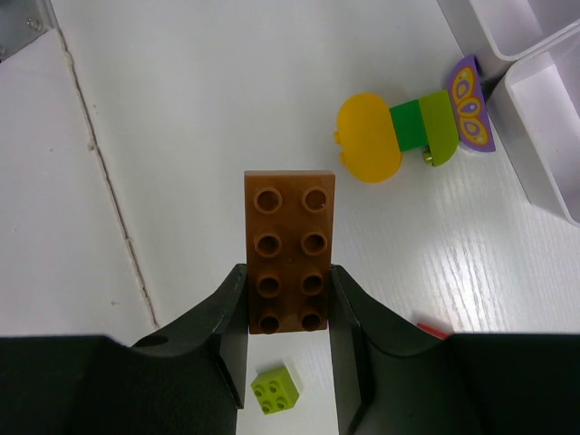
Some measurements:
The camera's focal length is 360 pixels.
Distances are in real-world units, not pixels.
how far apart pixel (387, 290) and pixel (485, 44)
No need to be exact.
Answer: 18 cm
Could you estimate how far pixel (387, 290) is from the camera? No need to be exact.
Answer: 29 cm
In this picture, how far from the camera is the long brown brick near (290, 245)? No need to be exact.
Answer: 13 cm
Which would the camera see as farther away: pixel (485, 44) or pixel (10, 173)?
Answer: pixel (10, 173)
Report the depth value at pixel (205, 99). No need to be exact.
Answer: 32 cm
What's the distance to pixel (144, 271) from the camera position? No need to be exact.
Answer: 37 cm
